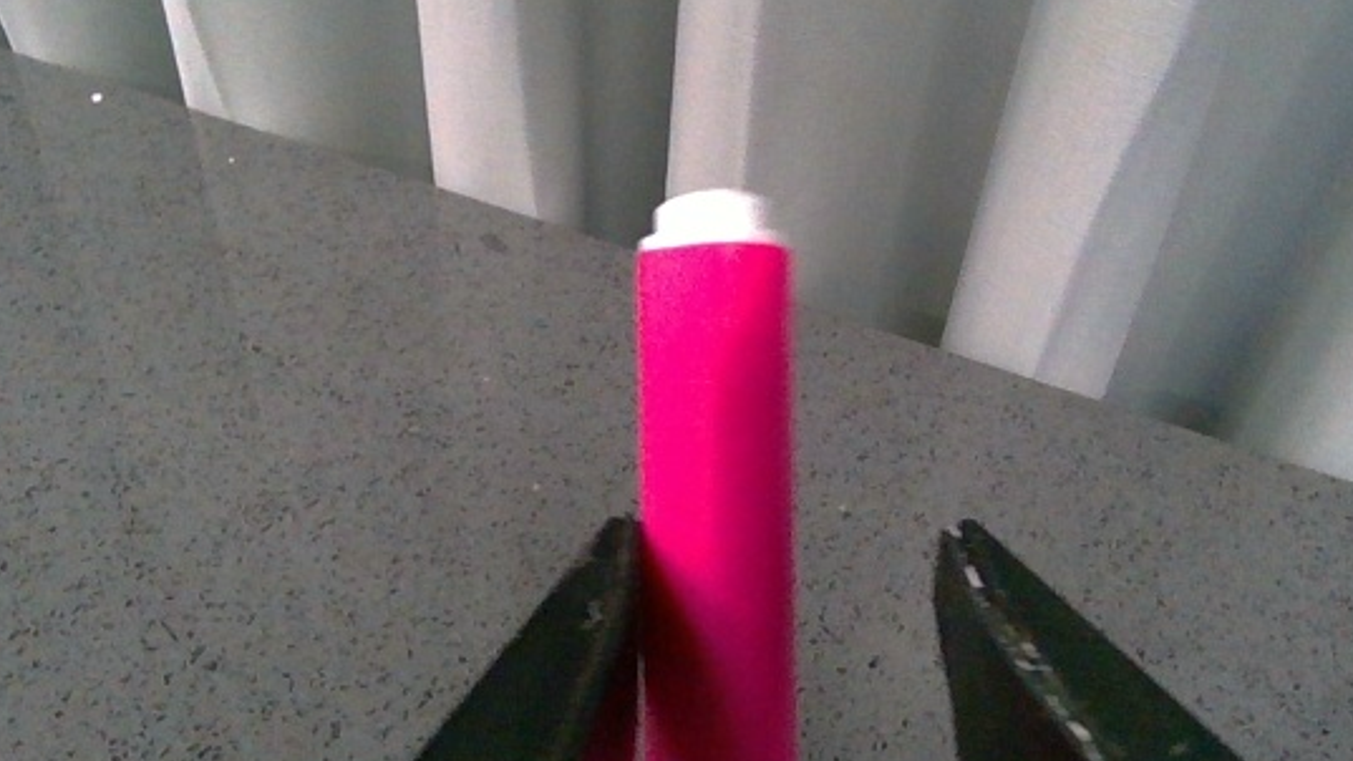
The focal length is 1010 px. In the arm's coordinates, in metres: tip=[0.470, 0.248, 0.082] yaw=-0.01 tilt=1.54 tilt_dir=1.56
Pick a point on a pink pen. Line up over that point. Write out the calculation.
Pink pen: at (711, 270)
Where the gripper would land: (765, 544)
Gap right in the image ≈ -0.006 m
Gap up in the image ≈ 0.005 m
Image right, in the arm's axes = (cos(yaw), sin(yaw)) = (cos(-0.01), sin(-0.01)) = (1.000, -0.010)
Image up, in the arm's axes = (-sin(yaw), cos(yaw)) = (0.010, 1.000)
Move = gap right × image right + gap up × image up = -0.006 × (1.000, -0.010) + 0.005 × (0.010, 1.000) = (-0.006, 0.005) m
New position = tip + move = (0.470, 0.248) + (-0.006, 0.005) = (0.464, 0.253) m
Length of the move = √((-0.006)² + 0.005²) = 0.008 m
Lined up already (within 0.02 m)? 0.008 < 0.02, so yes
